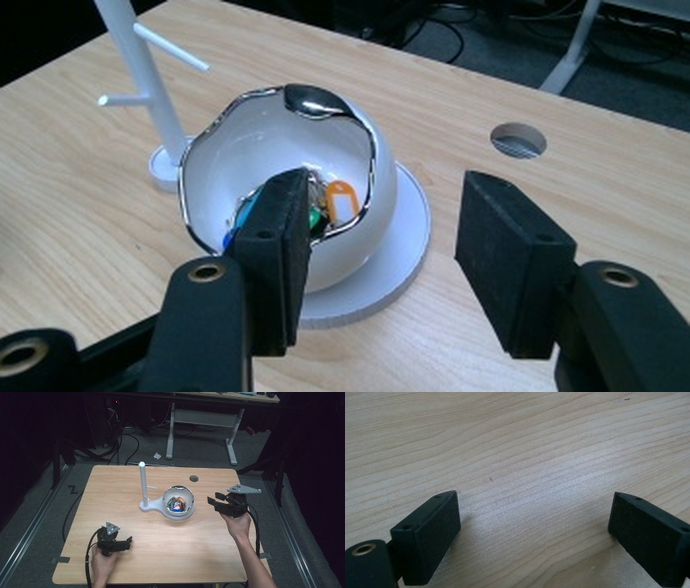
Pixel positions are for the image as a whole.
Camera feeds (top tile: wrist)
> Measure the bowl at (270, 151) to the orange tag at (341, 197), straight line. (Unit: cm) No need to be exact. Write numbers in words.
Six centimetres.
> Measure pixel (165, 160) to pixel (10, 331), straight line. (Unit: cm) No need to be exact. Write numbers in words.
Seventeen centimetres.
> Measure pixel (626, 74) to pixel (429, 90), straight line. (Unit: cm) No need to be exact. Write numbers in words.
One hundred fifty-one centimetres.
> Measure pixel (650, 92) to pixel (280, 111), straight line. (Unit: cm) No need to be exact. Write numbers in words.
One hundred sixty-seven centimetres.
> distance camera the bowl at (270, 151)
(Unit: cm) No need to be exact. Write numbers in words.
Thirty-two centimetres.
